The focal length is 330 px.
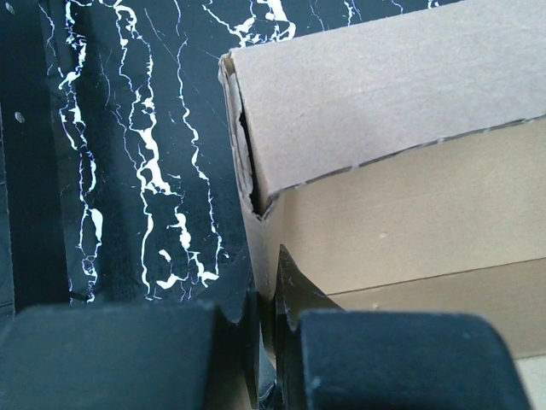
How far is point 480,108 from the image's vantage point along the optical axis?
79mm

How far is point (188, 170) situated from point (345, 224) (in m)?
0.147

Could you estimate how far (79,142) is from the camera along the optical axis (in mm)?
282

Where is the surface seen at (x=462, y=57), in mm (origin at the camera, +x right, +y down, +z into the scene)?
(50, -40, 87)

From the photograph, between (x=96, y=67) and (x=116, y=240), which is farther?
(x=96, y=67)

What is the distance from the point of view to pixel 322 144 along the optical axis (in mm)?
75

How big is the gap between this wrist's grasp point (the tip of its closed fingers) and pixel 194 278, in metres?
0.121

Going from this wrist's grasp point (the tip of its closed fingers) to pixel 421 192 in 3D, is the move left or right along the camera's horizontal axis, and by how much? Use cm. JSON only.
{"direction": "right", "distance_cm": 7.6}

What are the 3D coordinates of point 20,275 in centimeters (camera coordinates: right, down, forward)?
(-14.8, 3.9, 19.2)

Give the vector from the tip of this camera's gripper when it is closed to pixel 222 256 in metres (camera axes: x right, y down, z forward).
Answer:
(-0.037, 0.017, 0.102)

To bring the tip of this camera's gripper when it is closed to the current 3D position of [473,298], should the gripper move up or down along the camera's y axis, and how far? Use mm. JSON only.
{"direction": "down", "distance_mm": 39}

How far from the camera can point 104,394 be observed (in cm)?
3.0

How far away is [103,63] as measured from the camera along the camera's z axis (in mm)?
298

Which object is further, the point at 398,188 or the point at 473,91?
the point at 398,188

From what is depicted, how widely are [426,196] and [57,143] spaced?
0.959 feet

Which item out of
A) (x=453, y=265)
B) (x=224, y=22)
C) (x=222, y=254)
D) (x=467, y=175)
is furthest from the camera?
(x=224, y=22)

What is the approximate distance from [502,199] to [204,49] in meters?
0.256

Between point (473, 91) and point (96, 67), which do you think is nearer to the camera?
point (473, 91)

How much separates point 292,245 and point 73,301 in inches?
7.03

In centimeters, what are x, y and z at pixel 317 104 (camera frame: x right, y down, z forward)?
(1.1, -2.5, 8.1)

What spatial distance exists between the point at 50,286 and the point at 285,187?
0.704 feet

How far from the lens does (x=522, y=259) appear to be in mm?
213

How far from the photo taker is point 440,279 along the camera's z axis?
214mm

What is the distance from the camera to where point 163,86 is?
287mm

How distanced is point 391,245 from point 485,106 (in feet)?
0.400

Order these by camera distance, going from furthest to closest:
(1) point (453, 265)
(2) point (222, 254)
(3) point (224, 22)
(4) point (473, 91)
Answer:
1. (3) point (224, 22)
2. (2) point (222, 254)
3. (1) point (453, 265)
4. (4) point (473, 91)

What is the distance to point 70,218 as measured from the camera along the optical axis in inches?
10.54
